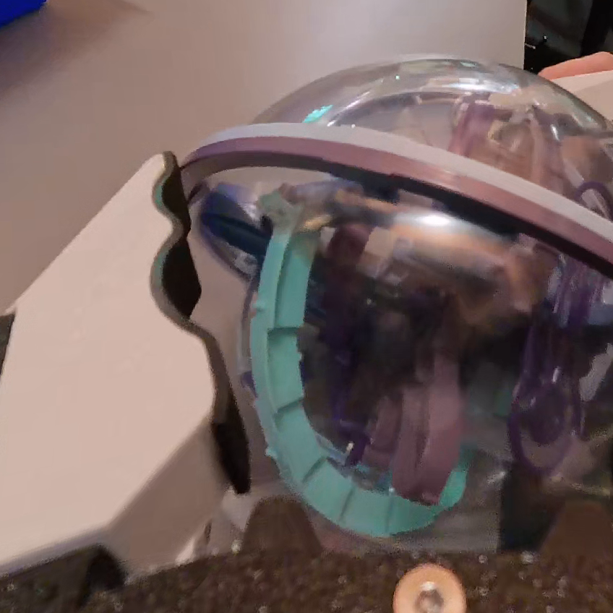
Q: Could you estimate how far the spot at pixel 509,378 is from the camera, in millimetres?
A: 129 millimetres.
Q: depth from camera for the spot at pixel 601,442
Measure in millimetres.
A: The camera is 131 millimetres from the spot at pixel 601,442.
Q: Could you tell me how far apart the spot at pixel 509,378 and the spot at pixel 601,442 really are, in millimetres?
A: They're about 28 millimetres apart.
Q: What depth would a depth sensor at the camera report for the spot at pixel 455,452, in millimetres?
A: Roughly 137 millimetres from the viewpoint.
Q: For this image, determine the depth of the spot at pixel 56,245. Measure in millimetres.
A: It's roughly 269 millimetres from the lens.
Q: Could you estimate how far the spot at pixel 191,131 is from the camera, in millimetres?
A: It's about 328 millimetres away.
Q: Tell me how far it is between the spot at pixel 287,357 and the spot at pixel 478,382. Measure in millimetres.
A: Straight line: 46 millimetres.
Q: How far does the spot at pixel 287,357 lie from the point of view of this shot, in millimetres?
A: Its depth is about 149 millimetres.
